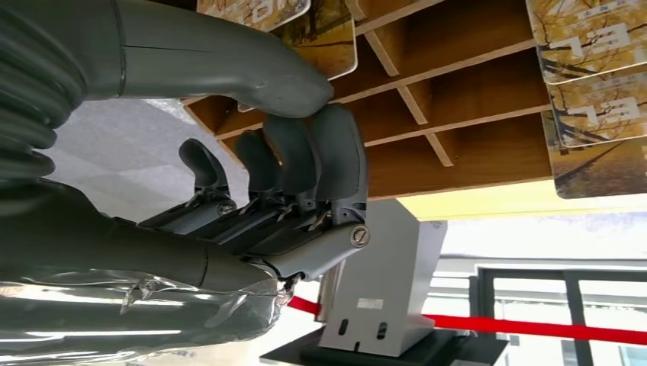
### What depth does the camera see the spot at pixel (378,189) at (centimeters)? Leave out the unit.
21.4

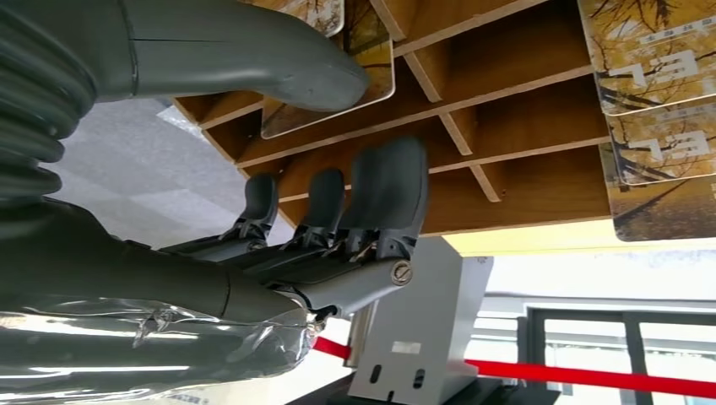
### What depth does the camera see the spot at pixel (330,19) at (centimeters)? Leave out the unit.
13.6

